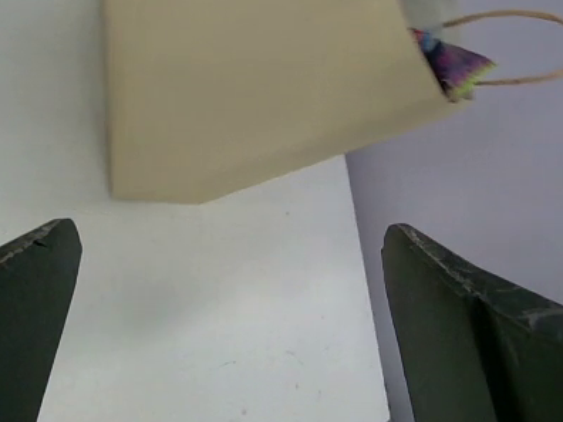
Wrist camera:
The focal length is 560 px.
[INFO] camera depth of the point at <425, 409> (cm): 11.8
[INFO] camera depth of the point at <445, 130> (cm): 82.9
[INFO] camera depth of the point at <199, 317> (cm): 51.7
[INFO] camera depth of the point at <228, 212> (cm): 57.9
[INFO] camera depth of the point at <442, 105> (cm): 32.7
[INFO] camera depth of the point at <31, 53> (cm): 40.3
